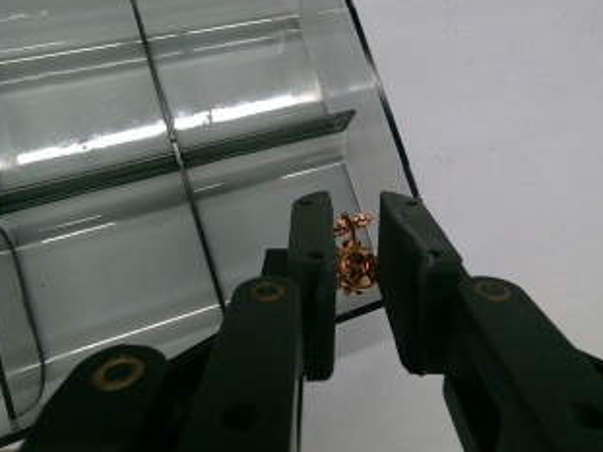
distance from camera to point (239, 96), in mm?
163mm
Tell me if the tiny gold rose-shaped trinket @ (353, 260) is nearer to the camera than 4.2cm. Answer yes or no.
no
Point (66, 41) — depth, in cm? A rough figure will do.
15cm
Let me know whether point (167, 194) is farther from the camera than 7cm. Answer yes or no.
yes
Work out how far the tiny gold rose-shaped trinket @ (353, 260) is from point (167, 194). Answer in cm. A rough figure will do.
8cm
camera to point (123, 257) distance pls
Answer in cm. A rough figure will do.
15cm
